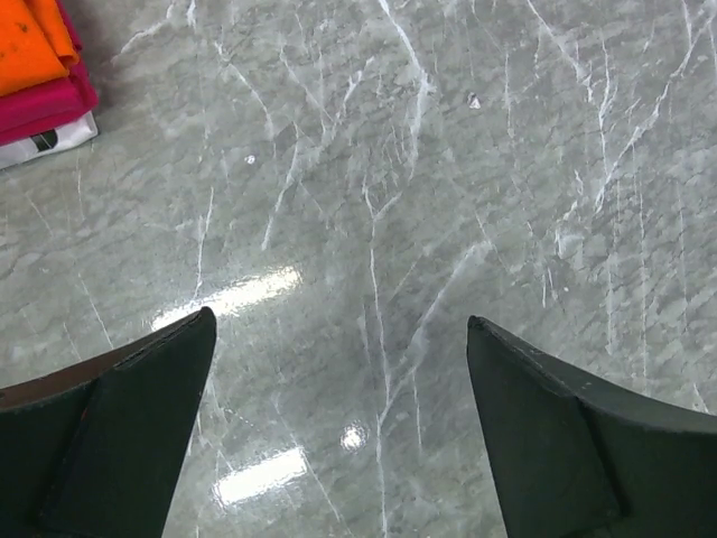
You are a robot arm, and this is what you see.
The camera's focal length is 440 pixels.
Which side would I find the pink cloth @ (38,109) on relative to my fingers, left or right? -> Left.
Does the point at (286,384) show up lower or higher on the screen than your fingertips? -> Lower.
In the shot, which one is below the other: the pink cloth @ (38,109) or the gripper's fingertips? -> The gripper's fingertips.
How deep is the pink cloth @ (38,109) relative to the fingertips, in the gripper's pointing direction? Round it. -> 0.16 meters.
